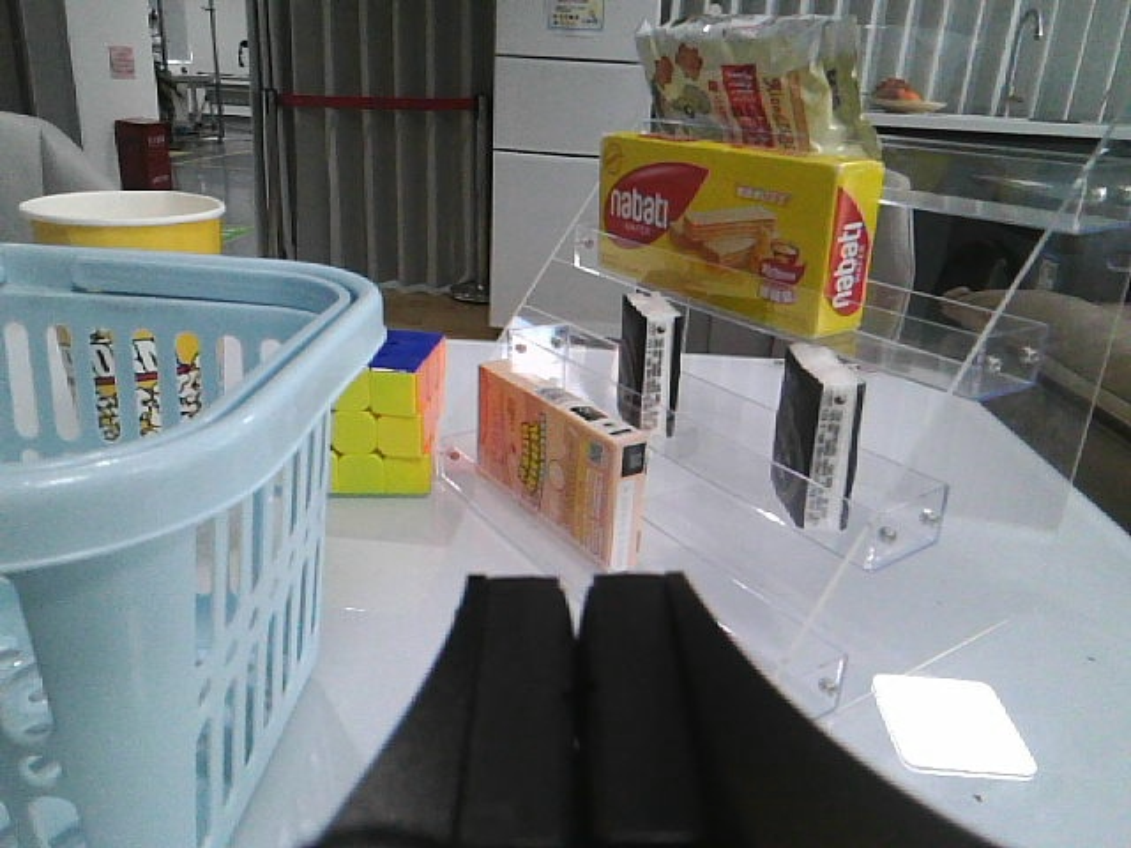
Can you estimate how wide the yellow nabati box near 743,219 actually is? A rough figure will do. ~9 centimetres
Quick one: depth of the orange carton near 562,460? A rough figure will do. ~52 centimetres
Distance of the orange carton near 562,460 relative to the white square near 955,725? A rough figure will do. ~24 centimetres
